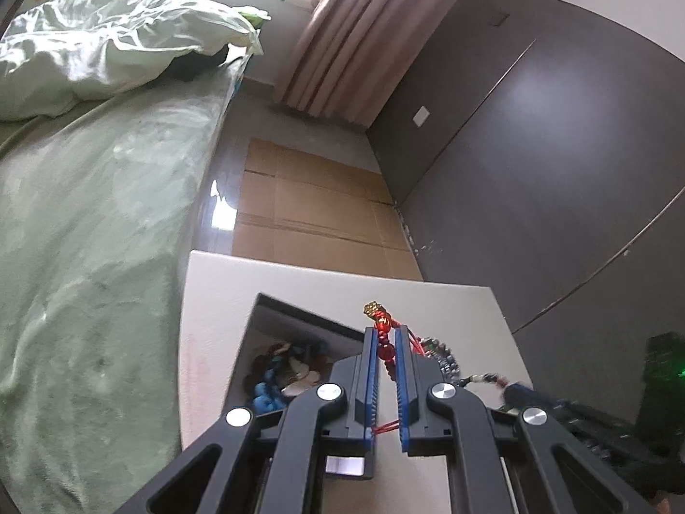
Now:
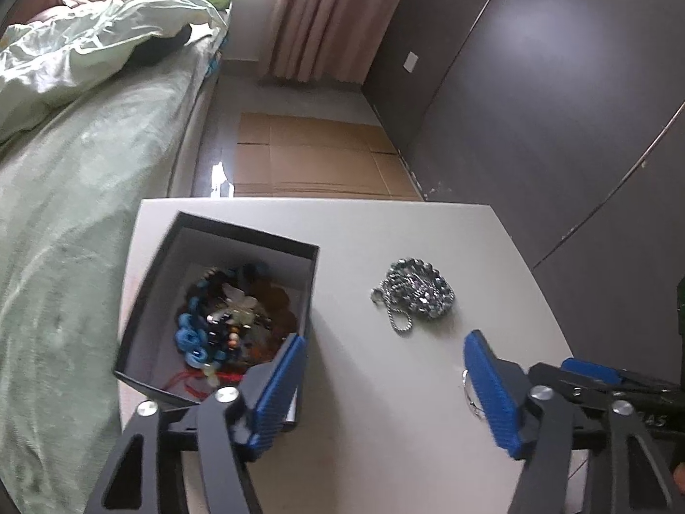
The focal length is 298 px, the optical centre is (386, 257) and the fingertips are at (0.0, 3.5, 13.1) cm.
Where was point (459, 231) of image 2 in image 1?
[463, 309]
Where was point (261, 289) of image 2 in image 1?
[320, 364]
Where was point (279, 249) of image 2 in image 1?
[337, 332]
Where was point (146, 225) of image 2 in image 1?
[196, 279]
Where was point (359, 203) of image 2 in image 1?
[382, 282]
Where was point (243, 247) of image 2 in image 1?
[307, 327]
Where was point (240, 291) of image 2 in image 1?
[305, 365]
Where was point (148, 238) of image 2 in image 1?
[202, 295]
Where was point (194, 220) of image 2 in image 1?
[271, 302]
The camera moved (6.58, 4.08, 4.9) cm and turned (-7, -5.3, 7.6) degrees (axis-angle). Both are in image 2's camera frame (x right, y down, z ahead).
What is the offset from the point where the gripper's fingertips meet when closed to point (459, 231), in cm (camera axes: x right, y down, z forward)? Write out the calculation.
Match in image 1: (463, 309)
Lens distortion: too large to triangulate
Depth ~ 35.5 cm
Right of the camera ~ 8.9 cm
Down from the camera ~ -3.2 cm
From the fingertips = (right, down, depth) - fingertips = (8.9, -3.2, 35.5) - (0.0, 3.5, 13.1) = (8.9, -6.7, 22.4) cm
If I closed now, would that point be between the fingertips? no
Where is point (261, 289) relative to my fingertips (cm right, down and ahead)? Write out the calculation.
Match in image 1: (320, 364)
Lens distortion: small
Without the rotation = (320, 364) rotated by (7, 5.3, -7.6) degrees = (362, 329)
Disparity in x = 362 - 261 = 101 px
Pixels from centre = 362 - 386 = -24 px
Depth = (focal length * move right - pixels from centre * move ahead) / disparity = (298 * 6.58 - (-24) * 4.9) / 101 = (1960.84 - (-117.6)) / 101 = 2078.44 / 101 = 20.6 cm
Right of the camera ~ -9.3 cm
Down from the camera ~ 2.4 cm
From the fingertips = (right, down, depth) - fingertips = (-9.3, 2.4, 20.6) - (0.0, 3.5, 13.1) = (-9.3, -1.1, 7.5) cm
If I closed now, would that point be between the fingertips? no
